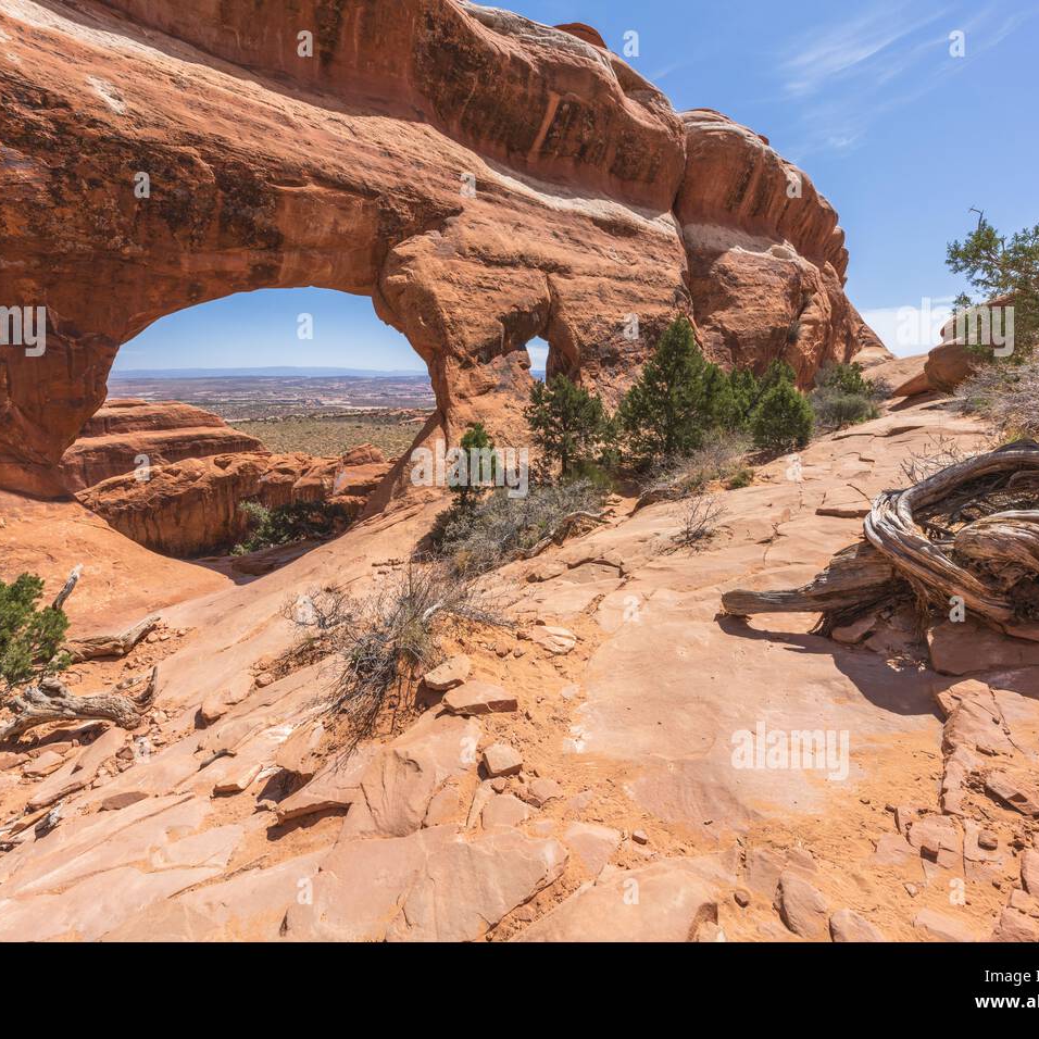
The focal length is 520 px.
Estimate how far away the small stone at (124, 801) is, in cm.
393.9
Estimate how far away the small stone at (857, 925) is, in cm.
195.6
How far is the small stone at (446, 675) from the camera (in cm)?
376.4
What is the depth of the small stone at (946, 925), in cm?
196.8
